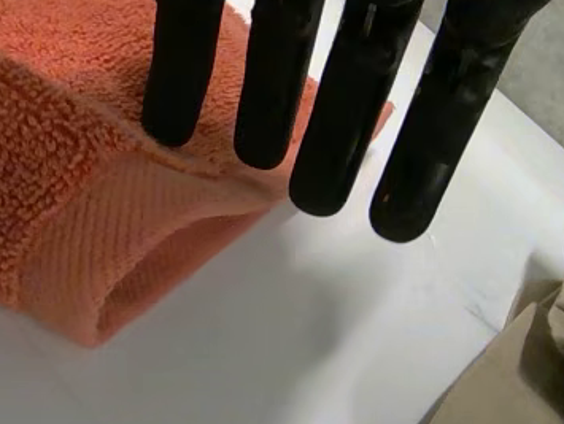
1. what is distance of the point at x=69, y=283 to the camera
Measure in mm.
114 mm
2. Checking: how far is the point at x=537, y=277 from my camera right now? Measure in mm.
293 mm
3. How far off is the point at x=216, y=404 from whoever took this picture? Measure in mm.
130 mm
4. What's the distance from my viewpoint to the point at x=332, y=313? Measure in mm.
177 mm
5. Which is closer: the point at x=21, y=373, the point at x=434, y=393?
The point at x=21, y=373
6. In this picture, how far from the camera is the point at x=256, y=286? Measure in mm.
166 mm
7. distance from the point at x=332, y=313 to the point at x=216, y=404? Measure in mm.
57 mm
